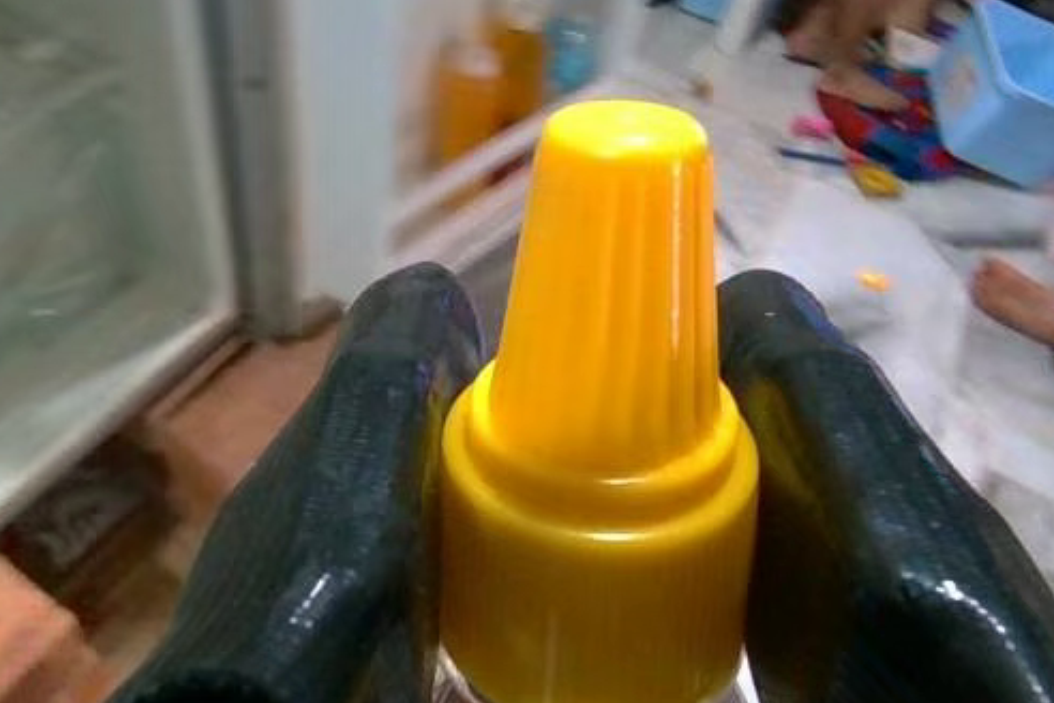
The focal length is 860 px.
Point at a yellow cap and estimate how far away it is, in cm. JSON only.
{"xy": [600, 451], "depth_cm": 6.5}
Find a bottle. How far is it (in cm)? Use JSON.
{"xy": [573, 37], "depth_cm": 79.8}
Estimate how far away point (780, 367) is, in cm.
7.8
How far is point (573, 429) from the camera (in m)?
0.065
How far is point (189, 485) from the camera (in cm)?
76.3
